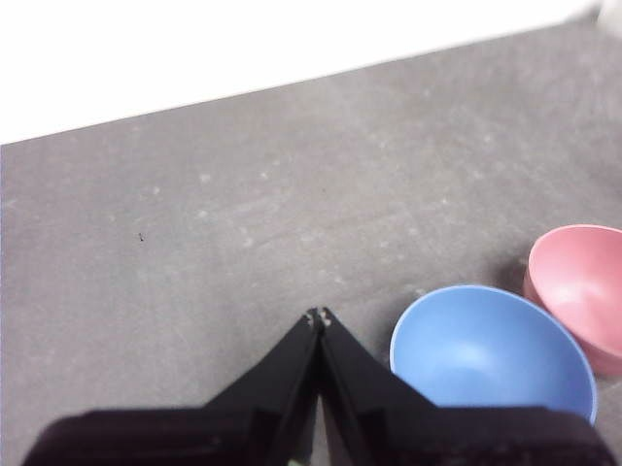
Guess how far pixel (569, 16) is from the lens. (in cm)

93.9 cm

depth from camera for pixel (170, 275)
(in cm)

50.0 cm

What's the distance from my viewpoint to pixel (234, 232) in cm?

54.5 cm

camera to pixel (315, 140) distance pls
(in cm)

67.6 cm

what is distance between pixel (315, 140) and pixel (170, 275)
(in cm)

30.6 cm

pixel (567, 295) further than 80 cm from cam
Reply YES or NO.

NO

